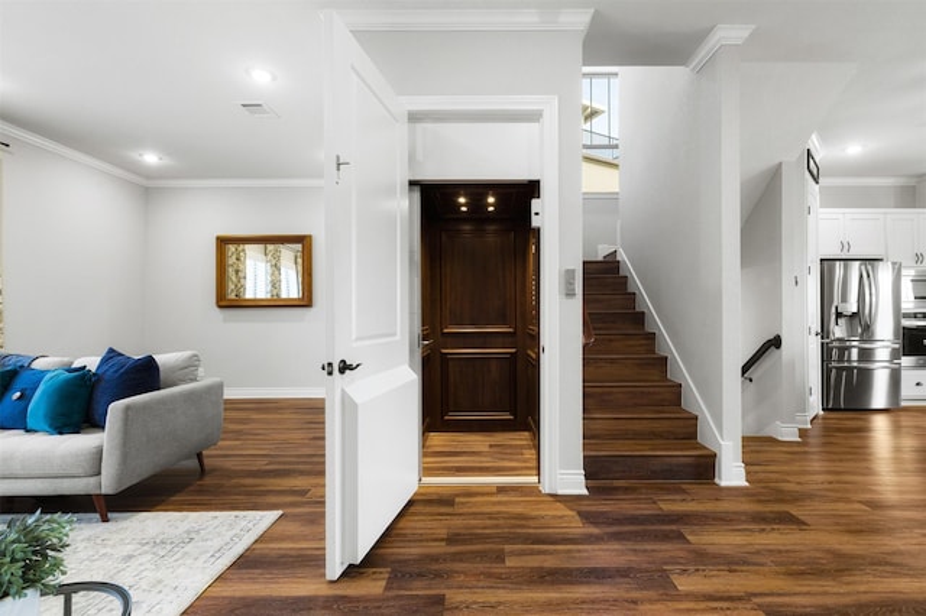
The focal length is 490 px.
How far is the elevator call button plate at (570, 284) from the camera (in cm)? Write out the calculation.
Edges: (569, 268), (570, 297)
Actual size ≈ 17.3 cm
Size in the image = √((570 − 569)² + (297 − 268)²) = 29 px
Distance = focal length × actual size / size in the image = 490 × 17.3 / 29 = 292.3 cm
